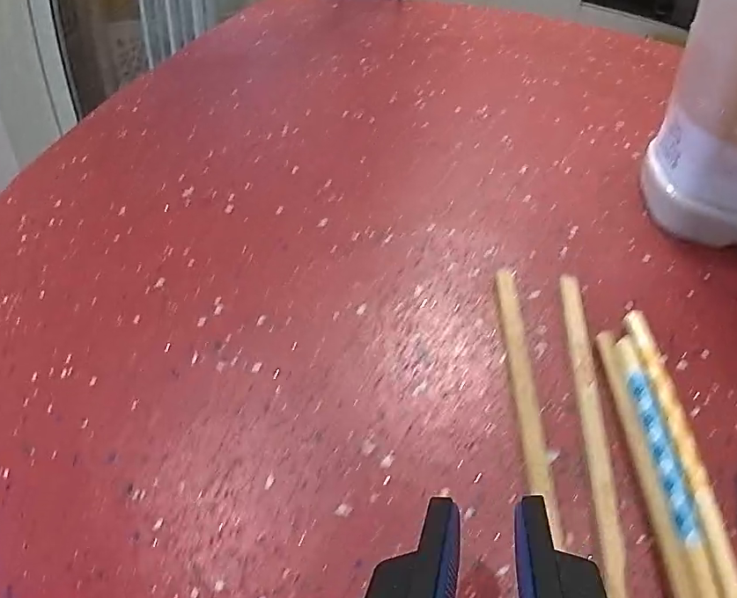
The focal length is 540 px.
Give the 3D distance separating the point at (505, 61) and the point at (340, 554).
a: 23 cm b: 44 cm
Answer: b
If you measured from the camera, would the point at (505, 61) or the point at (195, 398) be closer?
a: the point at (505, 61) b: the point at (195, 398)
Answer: b
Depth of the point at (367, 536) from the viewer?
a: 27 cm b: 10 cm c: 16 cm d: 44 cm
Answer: c
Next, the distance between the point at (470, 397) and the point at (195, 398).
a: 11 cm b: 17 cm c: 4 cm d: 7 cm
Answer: a
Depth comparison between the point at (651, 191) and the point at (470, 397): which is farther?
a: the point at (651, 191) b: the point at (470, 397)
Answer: a
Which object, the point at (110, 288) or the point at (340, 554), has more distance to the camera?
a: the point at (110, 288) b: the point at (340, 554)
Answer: a
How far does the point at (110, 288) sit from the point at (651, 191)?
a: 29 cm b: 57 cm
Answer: a
